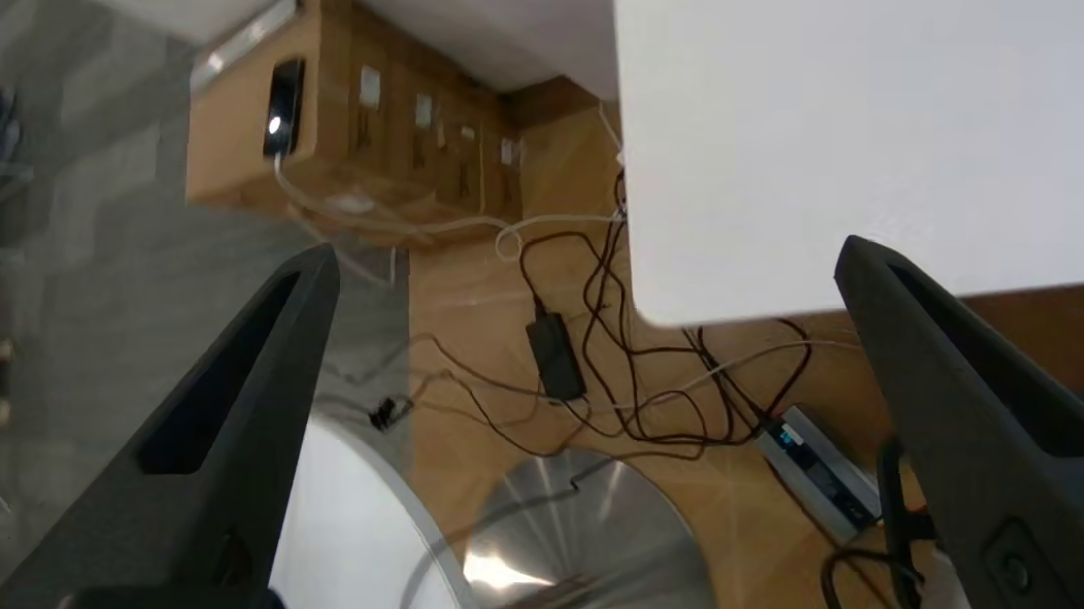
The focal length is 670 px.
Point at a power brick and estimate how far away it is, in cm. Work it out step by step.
Pixel: (553, 356)
Edge pixels: (540, 308), (568, 400)
Size in pixels = √((568 − 540)² + (400 − 308)²) = 96 px
Real size ≈ 21.6 cm
Distance from the camera = focal length × real size / size in pixels = 670 × 21.6 / 96 = 150.8 cm
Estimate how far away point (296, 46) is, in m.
1.096
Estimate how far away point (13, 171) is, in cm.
349.5
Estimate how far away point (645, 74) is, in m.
0.569
